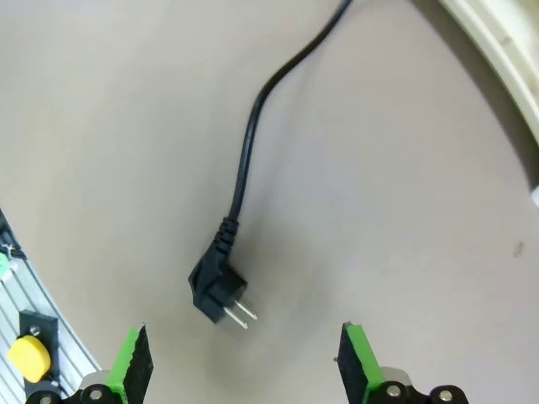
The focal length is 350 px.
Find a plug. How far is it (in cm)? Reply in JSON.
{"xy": [217, 286], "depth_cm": 22.3}
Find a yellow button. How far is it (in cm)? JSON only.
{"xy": [27, 353], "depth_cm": 38.8}
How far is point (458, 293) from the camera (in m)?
0.241
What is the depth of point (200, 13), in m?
0.239
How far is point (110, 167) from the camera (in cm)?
25.2
